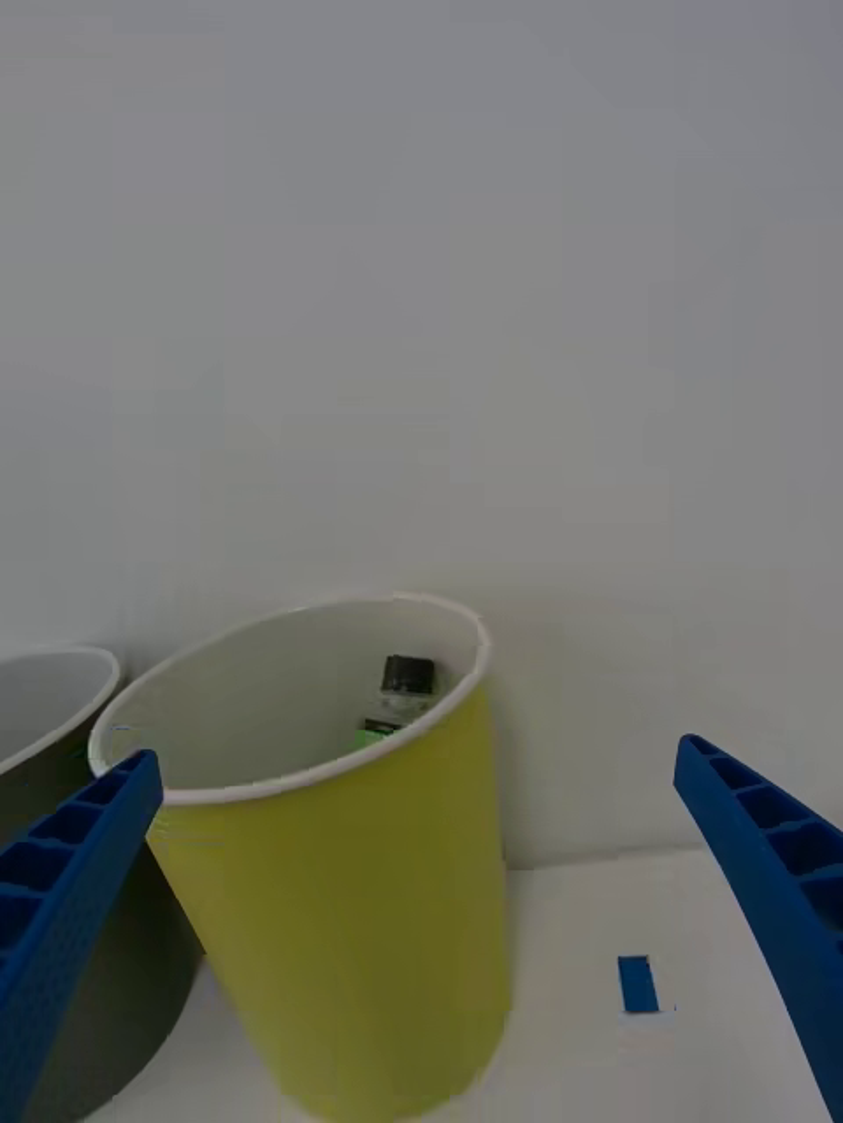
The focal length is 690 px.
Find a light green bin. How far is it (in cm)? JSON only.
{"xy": [360, 911], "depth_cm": 29.8}
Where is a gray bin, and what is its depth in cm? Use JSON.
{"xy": [136, 983], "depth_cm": 40.5}
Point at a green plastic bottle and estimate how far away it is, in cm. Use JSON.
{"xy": [399, 702], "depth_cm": 43.0}
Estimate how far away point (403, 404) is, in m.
0.409
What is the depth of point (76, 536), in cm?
46.0
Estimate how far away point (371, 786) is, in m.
0.274
